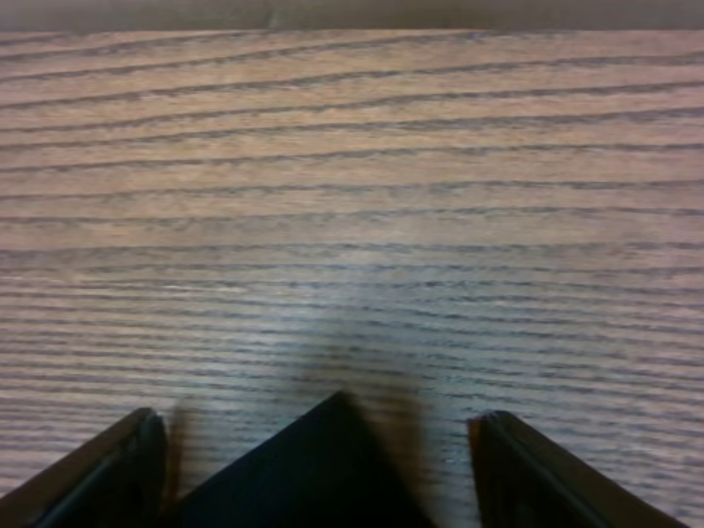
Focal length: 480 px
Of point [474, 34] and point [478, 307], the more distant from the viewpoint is point [474, 34].
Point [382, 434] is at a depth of 10 centimetres.
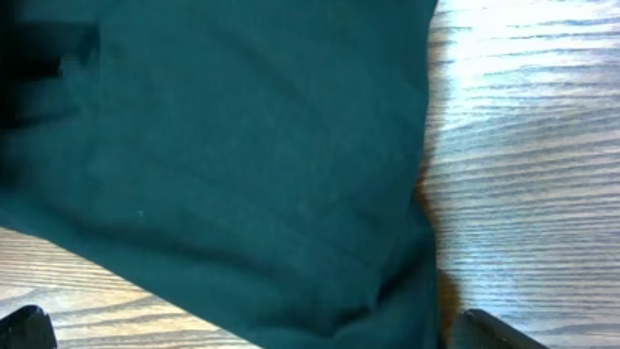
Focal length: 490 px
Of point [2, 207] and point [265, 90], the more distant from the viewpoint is point [2, 207].
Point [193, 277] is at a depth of 28 centimetres.
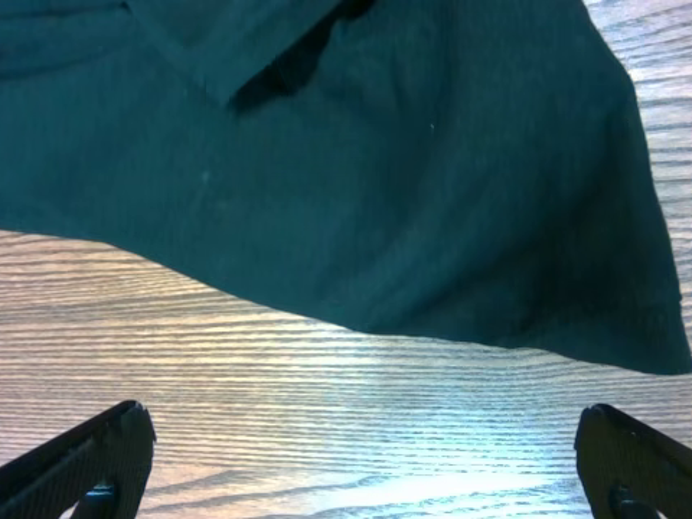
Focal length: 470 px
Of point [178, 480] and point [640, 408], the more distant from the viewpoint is point [178, 480].
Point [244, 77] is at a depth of 18 centimetres.
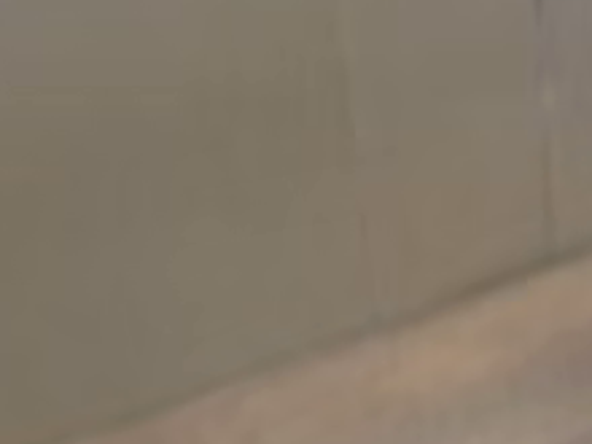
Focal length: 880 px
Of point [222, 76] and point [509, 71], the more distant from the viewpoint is point [509, 71].
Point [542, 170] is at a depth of 64 centimetres.
